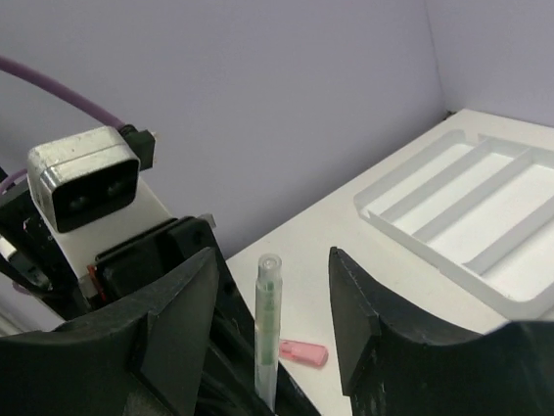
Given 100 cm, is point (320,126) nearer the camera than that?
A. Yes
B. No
A

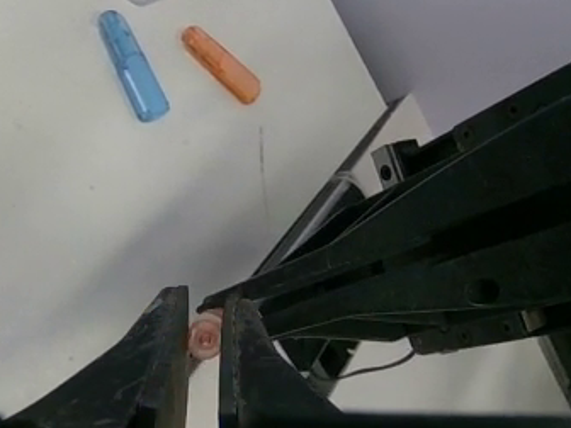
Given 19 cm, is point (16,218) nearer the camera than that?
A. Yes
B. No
B

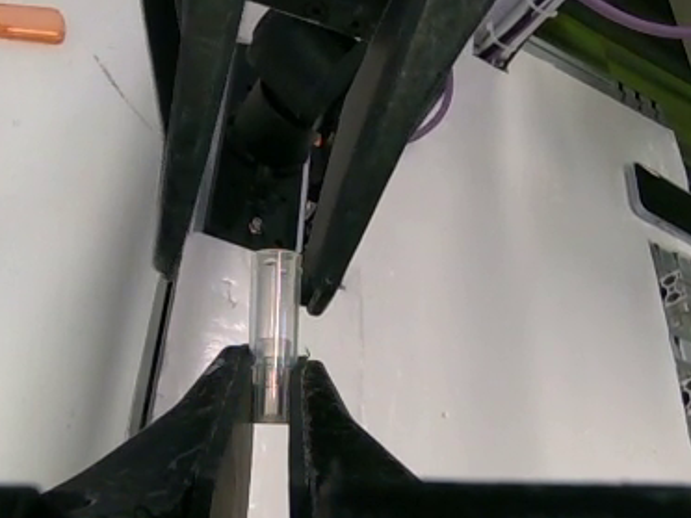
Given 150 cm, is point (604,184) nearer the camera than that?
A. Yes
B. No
A

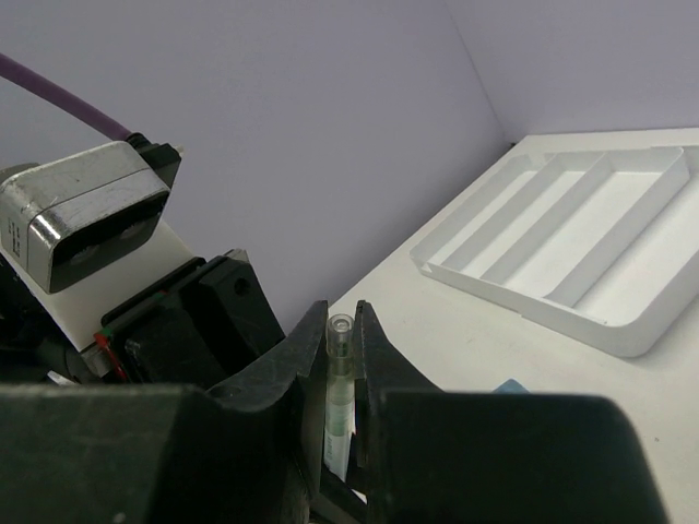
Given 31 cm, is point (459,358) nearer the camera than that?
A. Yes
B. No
B

